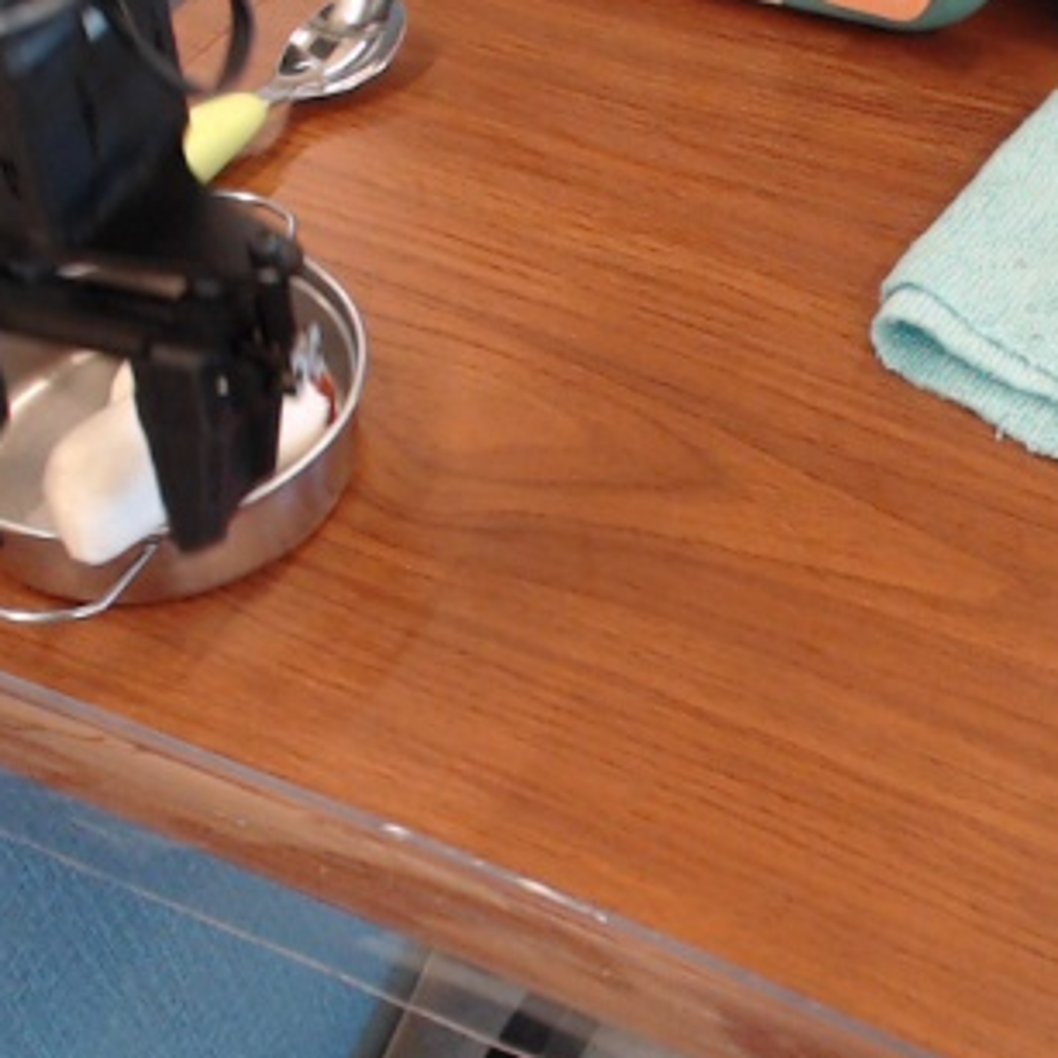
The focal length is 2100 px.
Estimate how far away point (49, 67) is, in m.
0.339
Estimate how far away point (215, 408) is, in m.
0.369
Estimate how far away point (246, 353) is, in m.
0.370
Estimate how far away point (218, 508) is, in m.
0.390
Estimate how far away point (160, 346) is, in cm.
36.9
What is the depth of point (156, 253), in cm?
36.0
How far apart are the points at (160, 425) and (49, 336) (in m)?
0.028
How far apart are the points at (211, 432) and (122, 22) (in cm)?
7.2
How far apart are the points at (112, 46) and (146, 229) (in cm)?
3.1
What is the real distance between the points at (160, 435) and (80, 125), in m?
0.058
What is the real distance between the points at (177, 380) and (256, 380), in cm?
1.5
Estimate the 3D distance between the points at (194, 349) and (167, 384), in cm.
0.9
